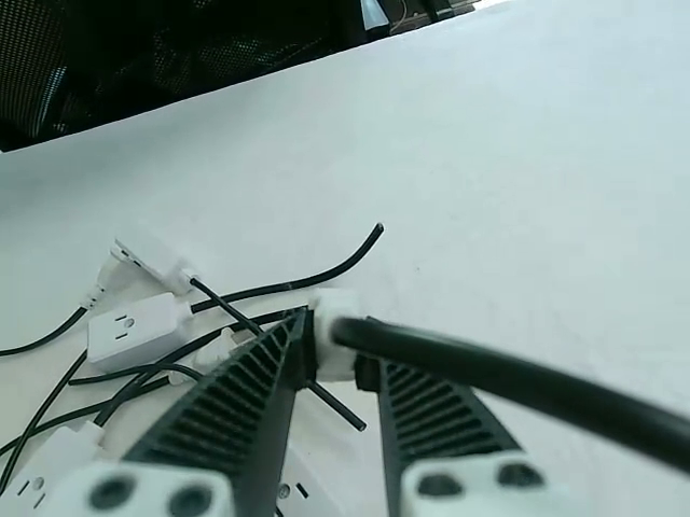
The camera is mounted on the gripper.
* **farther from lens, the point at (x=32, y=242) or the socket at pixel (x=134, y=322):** The point at (x=32, y=242).
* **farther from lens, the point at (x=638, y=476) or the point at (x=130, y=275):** The point at (x=130, y=275).
